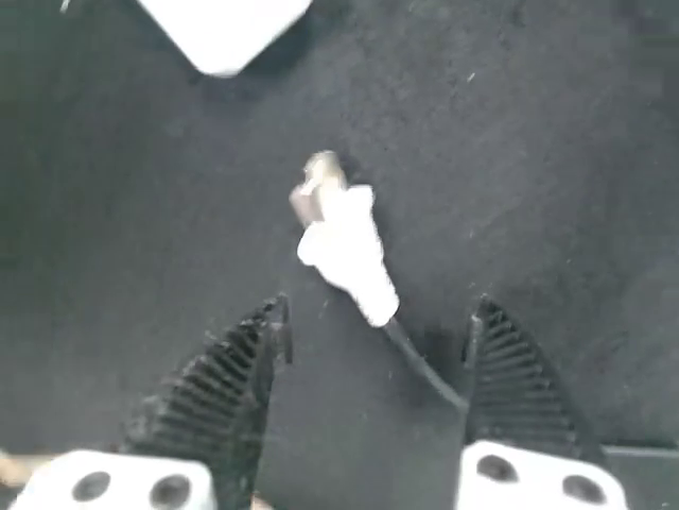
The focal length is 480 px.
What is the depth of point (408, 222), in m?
0.14
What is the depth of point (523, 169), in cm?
13.2
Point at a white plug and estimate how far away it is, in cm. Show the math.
Pixel: (341, 243)
Opposite edges: (318, 153), (353, 300)
Span in pixels = √((353 − 318)² + (300 − 153)²) = 151 px
Physical span ≈ 4.4 cm
Distance from the camera = focal length × physical span ÷ span in pixels = 480 × 4.4 ÷ 151 = 14.0 cm
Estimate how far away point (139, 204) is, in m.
0.13
